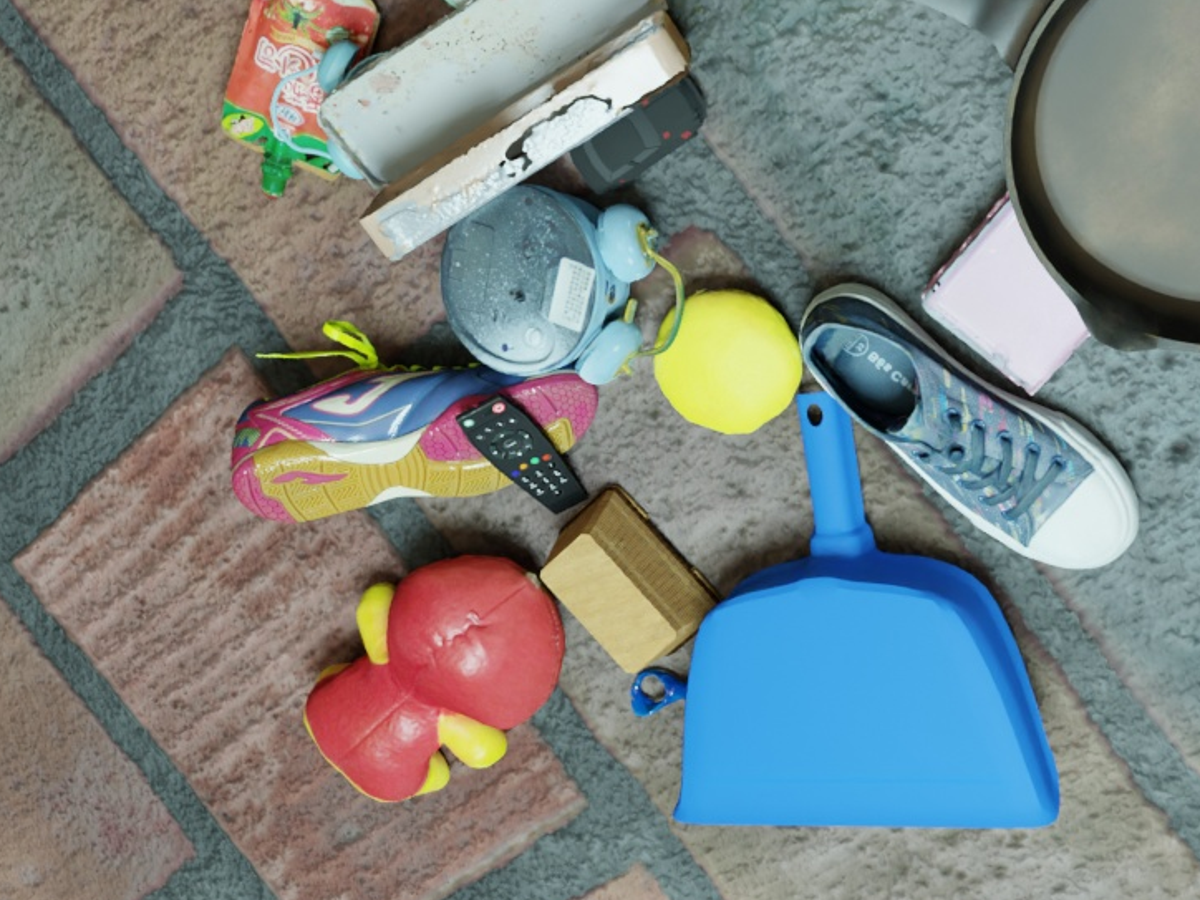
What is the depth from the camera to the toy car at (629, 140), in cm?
92.2
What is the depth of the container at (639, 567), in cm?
98.9
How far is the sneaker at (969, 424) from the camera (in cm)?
88.6
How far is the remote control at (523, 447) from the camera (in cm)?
97.1
